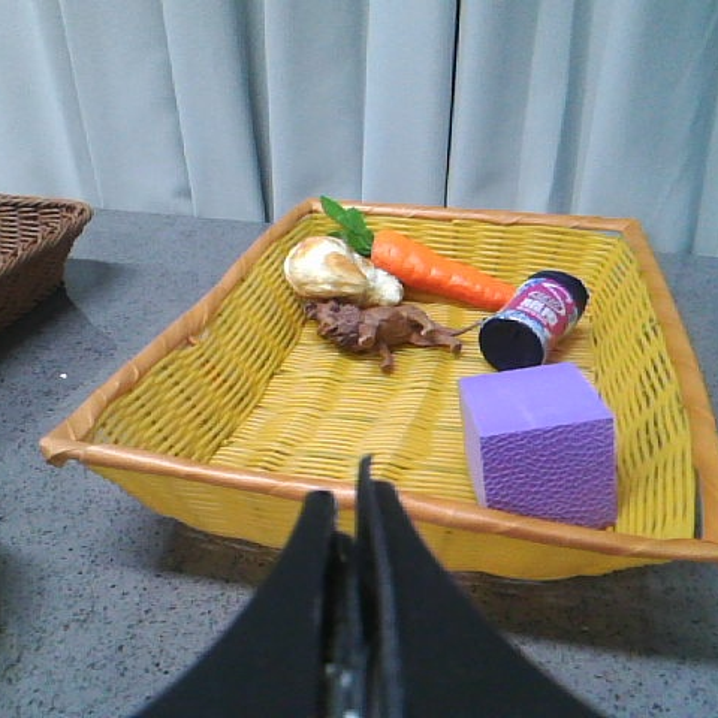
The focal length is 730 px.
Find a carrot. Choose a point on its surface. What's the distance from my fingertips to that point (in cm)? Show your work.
Where the fingertips would meet: pixel (356, 543), depth ≈ 11.7 cm
Carrot: pixel (421, 268), depth ≈ 58.7 cm
Forward = object depth - fingertip depth = 58.7 - 11.7 = 47.0 cm
Right of the fingertips ≈ 6.4 cm
Down from the fingertips ≈ -9.0 cm
Distance = √(forward² + right² + down²) = √(47.0² + 6.4² + (-9.0)²) = 48.3 cm
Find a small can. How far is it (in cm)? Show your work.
Location: (519, 335)
Edge pixels: (491, 364), (577, 278)
Apparent size = √((577 - 491)² + (364 - 278)²) = 122 px
Actual size ≈ 8.7 cm
Distance from the camera = focal length × actual size / apparent size = 730 × 8.7 / 122 = 52.1 cm
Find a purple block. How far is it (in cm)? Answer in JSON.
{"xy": [540, 427], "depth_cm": 32.9}
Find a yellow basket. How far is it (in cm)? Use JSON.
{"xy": [241, 415], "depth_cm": 45.8}
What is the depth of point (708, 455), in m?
0.323
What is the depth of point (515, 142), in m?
0.710
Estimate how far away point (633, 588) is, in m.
0.353
